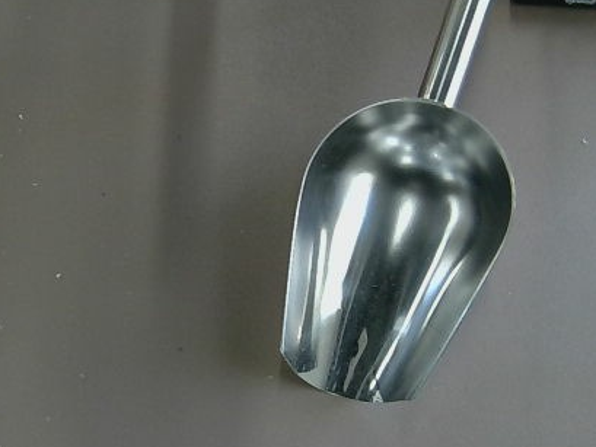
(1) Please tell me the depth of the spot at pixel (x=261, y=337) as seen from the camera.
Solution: 34.5 cm from the camera.
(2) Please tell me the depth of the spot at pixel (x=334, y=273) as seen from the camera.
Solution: 32.8 cm from the camera.
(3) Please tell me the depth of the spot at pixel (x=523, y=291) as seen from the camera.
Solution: 35.0 cm from the camera.
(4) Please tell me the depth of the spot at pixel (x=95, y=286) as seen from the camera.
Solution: 34.8 cm from the camera.
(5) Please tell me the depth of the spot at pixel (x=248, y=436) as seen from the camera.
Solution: 33.5 cm from the camera.
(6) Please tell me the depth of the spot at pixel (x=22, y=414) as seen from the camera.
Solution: 33.6 cm from the camera.
